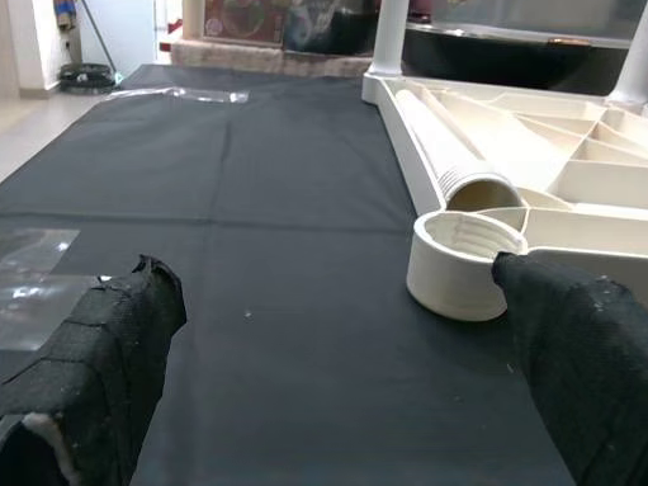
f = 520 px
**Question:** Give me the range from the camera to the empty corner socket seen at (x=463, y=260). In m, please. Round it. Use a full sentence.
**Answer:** The empty corner socket seen at (x=463, y=260) lies at roughly 0.24 meters from the camera.

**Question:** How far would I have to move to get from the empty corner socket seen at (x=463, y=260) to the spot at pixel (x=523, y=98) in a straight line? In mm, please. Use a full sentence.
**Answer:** The real-world distance between the empty corner socket seen at (x=463, y=260) and the spot at pixel (x=523, y=98) is approximately 515 millimeters.

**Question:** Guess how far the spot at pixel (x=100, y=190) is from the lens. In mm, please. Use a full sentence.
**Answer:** The estimated depth of the spot at pixel (x=100, y=190) from the camera is 346 millimeters.

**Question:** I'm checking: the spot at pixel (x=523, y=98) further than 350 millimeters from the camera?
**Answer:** Yep

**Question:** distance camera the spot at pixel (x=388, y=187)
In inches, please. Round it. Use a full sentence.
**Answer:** The spot at pixel (x=388, y=187) lies at roughly 16 inches from the camera.

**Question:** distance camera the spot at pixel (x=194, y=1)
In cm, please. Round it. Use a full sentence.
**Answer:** The range from the camera to the spot at pixel (x=194, y=1) is 110 centimeters.

